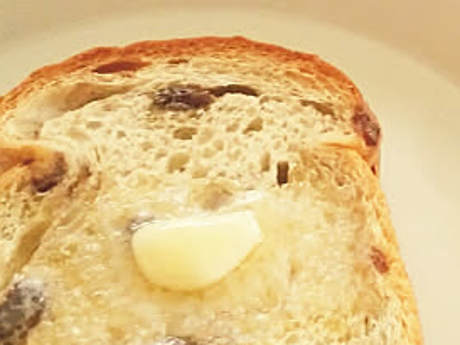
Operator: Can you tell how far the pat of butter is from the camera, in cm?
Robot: 31.3
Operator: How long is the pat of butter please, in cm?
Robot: 2.5
